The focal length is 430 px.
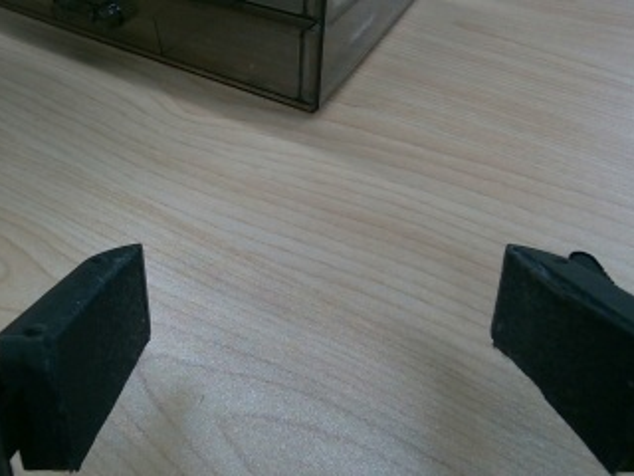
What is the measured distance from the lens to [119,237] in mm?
136

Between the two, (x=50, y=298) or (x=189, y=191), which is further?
(x=189, y=191)

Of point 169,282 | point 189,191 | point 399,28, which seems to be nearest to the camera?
point 169,282

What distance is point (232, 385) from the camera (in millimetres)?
110

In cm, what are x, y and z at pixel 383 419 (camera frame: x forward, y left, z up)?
(10.7, -1.6, -4.5)

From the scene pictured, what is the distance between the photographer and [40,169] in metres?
0.152

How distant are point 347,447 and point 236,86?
0.148 metres

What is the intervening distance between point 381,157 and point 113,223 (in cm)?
9.9

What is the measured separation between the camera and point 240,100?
18.3 centimetres

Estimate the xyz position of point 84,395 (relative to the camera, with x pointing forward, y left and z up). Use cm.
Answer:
(6.5, 3.7, -2.5)

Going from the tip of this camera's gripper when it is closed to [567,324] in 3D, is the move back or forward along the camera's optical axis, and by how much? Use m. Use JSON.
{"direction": "back", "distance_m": 0.036}

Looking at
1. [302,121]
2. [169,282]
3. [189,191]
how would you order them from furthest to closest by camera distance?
[302,121] → [189,191] → [169,282]

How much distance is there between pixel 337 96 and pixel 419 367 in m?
0.121

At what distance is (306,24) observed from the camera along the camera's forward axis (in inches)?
5.84

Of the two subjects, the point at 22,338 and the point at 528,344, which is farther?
the point at 528,344

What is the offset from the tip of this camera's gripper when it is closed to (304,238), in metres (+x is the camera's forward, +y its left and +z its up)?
(0.027, 0.005, 0.006)

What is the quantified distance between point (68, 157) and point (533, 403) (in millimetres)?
172

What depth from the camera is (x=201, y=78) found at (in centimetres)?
19.1

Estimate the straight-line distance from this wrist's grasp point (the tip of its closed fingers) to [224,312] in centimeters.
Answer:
3.2

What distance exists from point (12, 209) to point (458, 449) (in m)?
0.155

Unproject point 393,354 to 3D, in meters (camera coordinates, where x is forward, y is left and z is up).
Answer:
(0.118, -0.020, -0.031)

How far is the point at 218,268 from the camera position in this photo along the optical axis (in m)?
0.131

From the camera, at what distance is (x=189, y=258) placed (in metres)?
0.132

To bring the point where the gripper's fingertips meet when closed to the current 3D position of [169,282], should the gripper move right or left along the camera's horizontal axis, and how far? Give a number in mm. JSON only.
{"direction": "left", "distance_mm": 45}

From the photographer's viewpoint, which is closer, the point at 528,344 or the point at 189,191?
the point at 528,344

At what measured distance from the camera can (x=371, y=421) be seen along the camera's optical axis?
107 mm

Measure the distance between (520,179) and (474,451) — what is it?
0.323 feet
